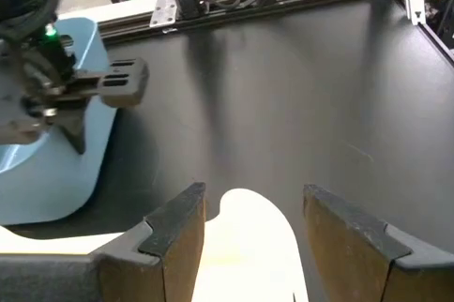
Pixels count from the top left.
Prompt: lateral offset of the blue bin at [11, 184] from the end effector's fingertips. Answer in a sentence.
Response: The lateral offset of the blue bin from the gripper fingertips is 210 mm to the left.

Prompt: What is the depth gap between the gripper fingertips and the blue bin, along the approach direction only? Answer in a sentence.
Response: In the pointing direction, the distance still to close between the jaws and the blue bin is 151 mm.

